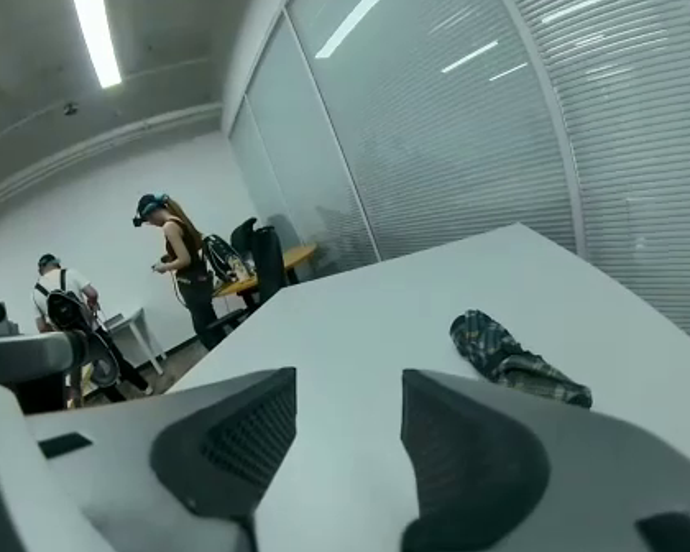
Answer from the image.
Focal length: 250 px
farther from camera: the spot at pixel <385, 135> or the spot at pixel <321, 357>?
The spot at pixel <385, 135>.
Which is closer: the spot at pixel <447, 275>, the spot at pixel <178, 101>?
The spot at pixel <447, 275>.
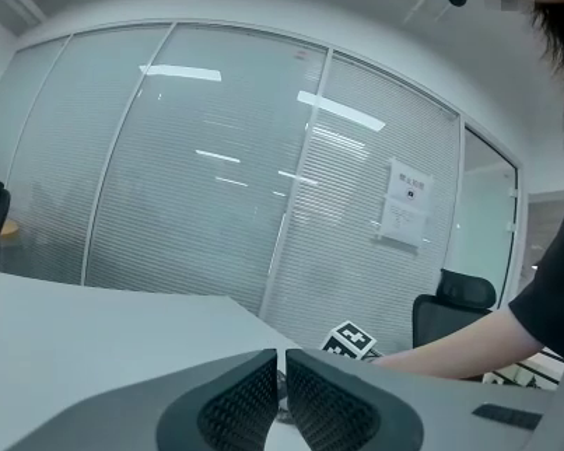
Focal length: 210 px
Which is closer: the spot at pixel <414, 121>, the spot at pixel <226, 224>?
The spot at pixel <226, 224>.
